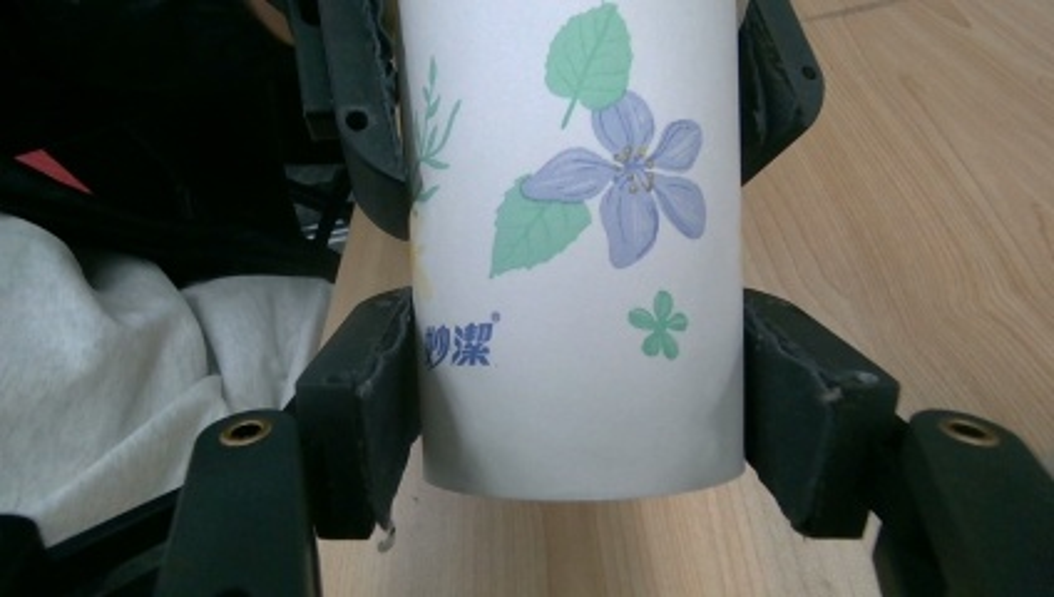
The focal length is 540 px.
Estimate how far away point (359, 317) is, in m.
0.087
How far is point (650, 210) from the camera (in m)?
0.074
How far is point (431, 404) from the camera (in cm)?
8.4
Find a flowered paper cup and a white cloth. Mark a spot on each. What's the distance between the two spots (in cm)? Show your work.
Flowered paper cup: pixel (572, 110), depth ≈ 7.3 cm
White cloth: pixel (137, 356), depth ≈ 25.6 cm
Difference in the image plane ≈ 19.9 cm
Depth difference = 25.6 − 7.3 = 18.3 cm
Straight-line distance = √(difference in the image plane² + depth difference²) = √(19.9² + 18.3²) = 27.0 cm
